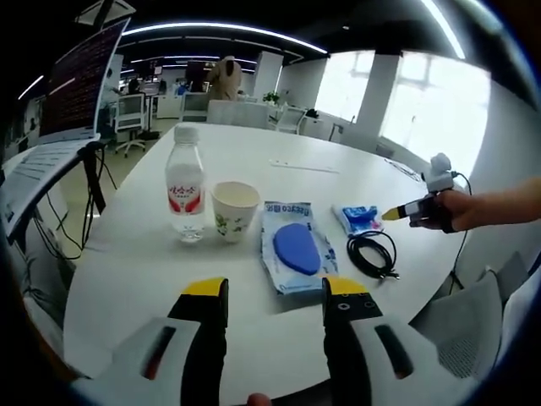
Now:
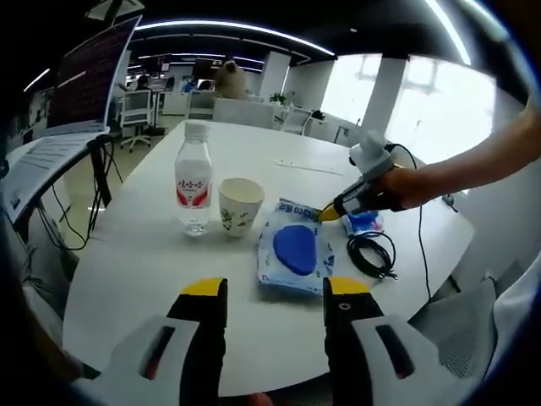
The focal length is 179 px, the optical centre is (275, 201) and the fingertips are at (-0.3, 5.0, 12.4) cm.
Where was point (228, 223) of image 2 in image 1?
[223, 229]
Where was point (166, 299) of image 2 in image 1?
[163, 306]
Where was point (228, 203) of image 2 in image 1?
[222, 208]
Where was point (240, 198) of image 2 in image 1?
[234, 202]
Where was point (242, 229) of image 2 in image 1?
[237, 234]
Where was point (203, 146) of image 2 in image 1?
[194, 150]
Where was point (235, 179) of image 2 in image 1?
[228, 183]
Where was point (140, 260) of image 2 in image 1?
[136, 269]
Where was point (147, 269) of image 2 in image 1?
[143, 277]
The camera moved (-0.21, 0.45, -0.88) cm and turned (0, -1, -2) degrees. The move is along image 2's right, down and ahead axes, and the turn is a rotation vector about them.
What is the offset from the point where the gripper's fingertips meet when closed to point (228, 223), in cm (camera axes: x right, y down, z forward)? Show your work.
In image 1: (223, 229)
Lens distortion: small
Corrected for the turn = (223, 229) rotated by (0, 1, 2) degrees = (225, 227)
Parallax in y = 227 - 223 = 4 px, too small to triangulate
Depth by eye ~ 27.4 cm
Right of the camera ~ -7.4 cm
Down from the camera ~ 3.4 cm
Offset = (right, down, depth) - fingertips = (-7.4, 3.4, 27.4) - (-0.3, 5.0, 12.4) = (-7.1, -1.6, 15.0) cm
Would the fingertips close on that exact spot? no
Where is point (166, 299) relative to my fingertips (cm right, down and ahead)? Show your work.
In image 1: (163, 306)
Lens distortion: too large to triangulate
Depth by eye ~ 16.8 cm
Right of the camera ~ -13.7 cm
Down from the camera ~ 12.3 cm
Offset = (right, down, depth) - fingertips = (-13.7, 12.3, 16.8) - (-0.3, 5.0, 12.4) = (-13.4, 7.3, 4.4) cm
Would the fingertips close on that exact spot? no
